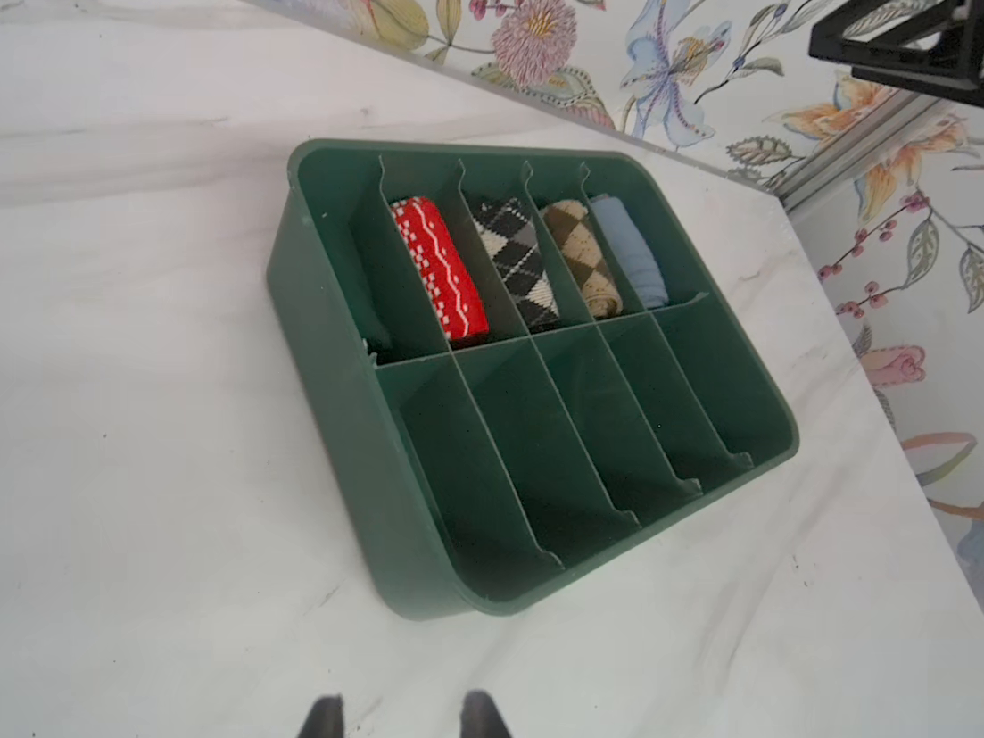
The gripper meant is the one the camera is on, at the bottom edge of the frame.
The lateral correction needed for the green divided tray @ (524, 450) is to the right.
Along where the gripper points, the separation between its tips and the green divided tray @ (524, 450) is 0.241 m.
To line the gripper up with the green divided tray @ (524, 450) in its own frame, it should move 0.074 m to the right and 0.102 m down.
